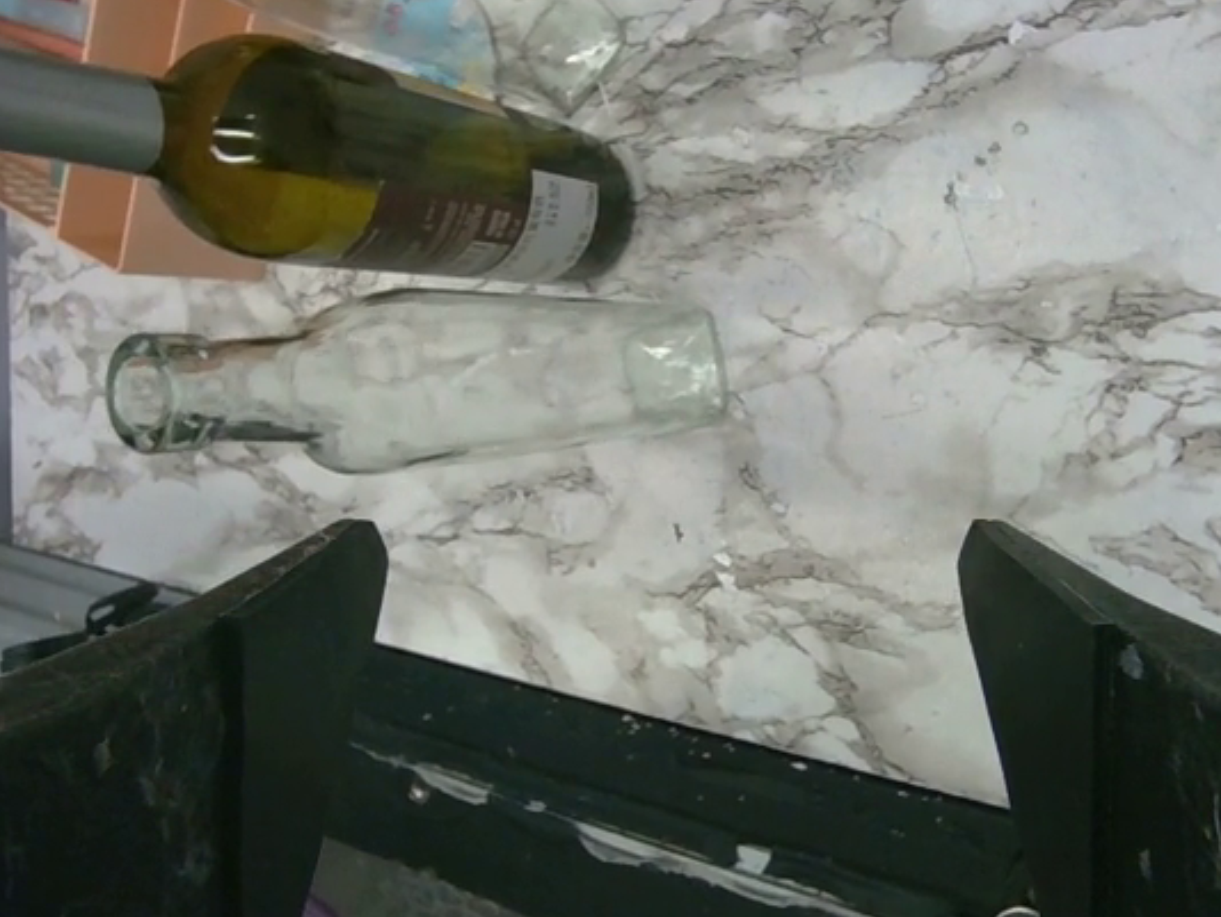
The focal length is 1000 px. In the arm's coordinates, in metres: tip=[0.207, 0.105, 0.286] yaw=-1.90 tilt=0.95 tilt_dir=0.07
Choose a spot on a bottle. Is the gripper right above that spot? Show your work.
Bottle: at (323, 163)
Going straight down, the gripper lands at: (1035, 444)
Error right in the image ≈ -0.181 m
Error up in the image ≈ 0.096 m
Image right, in the arm's axes = (cos(yaw), sin(yaw)) = (cos(-1.90), sin(-1.90)) = (-0.323, -0.946)
Image up, in the arm's axes = (-sin(yaw), cos(yaw)) = (0.946, -0.323)
Move = error right · image right + error up · image up = -0.181 · (-0.323, -0.946) + 0.096 · (0.946, -0.323) = (0.149, 0.140) m
Goal = tip + move = (0.207, 0.105) + (0.149, 0.140) = (0.356, 0.245) m
Distance to move = √(0.149² + 0.140²) = 0.204 m
Lined up (within 0.02 m)? 0.204 ≥ 0.02, so no
